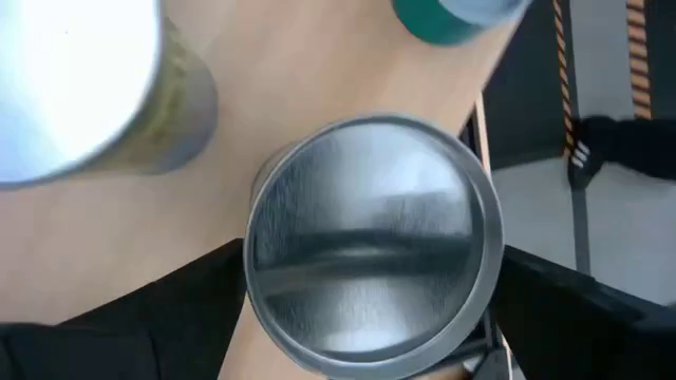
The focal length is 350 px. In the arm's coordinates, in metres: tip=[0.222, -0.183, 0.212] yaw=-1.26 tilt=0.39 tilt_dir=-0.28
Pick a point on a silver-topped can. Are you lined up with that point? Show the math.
Silver-topped can: pixel (376, 245)
Spot straight below the gripper: (370, 251)
Offset right in the image ≈ -0.004 m
Offset up in the image ≈ 0.006 m
Image right, in the arm's axes = (cos(yaw), sin(yaw)) = (cos(-1.26), sin(-1.26)) = (0.306, -0.952)
Image up, in the arm's axes = (-sin(yaw), cos(yaw)) = (0.952, 0.306)
Move = offset right × image right + offset up × image up = -0.004 × (0.306, -0.952) + 0.006 × (0.952, 0.306) = (0.004, 0.006) m
New position = tip + move = (0.222, -0.183) + (0.004, 0.006) = (0.226, -0.177) m
Distance to move = √(0.004² + 0.006²) = 0.007 m
Lined up (within 0.02 m)? 0.007 < 0.02, so yes
